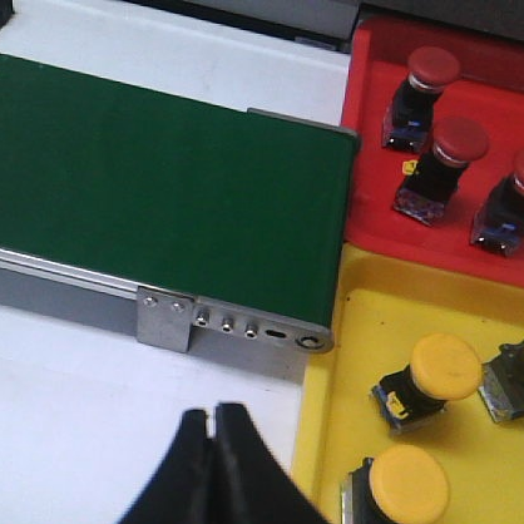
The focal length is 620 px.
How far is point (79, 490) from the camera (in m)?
0.349
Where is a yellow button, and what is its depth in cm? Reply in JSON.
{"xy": [409, 485], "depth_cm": 29.2}
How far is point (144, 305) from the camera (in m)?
0.357
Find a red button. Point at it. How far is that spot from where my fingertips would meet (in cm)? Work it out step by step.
Where the fingertips would meet: at (225, 455), depth ≈ 11.7 cm
Red button: at (431, 63), depth ≈ 45.0 cm
Forward = object depth - fingertip depth = 45.0 - 11.7 = 33.3 cm
Right of the fingertips ≈ 15.8 cm
Down from the fingertips ≈ -19.3 cm
Total distance = √(forward² + right² + down²) = √(33.3² + 15.8² + (-19.3)²) = 41.6 cm
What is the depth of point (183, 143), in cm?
39.8
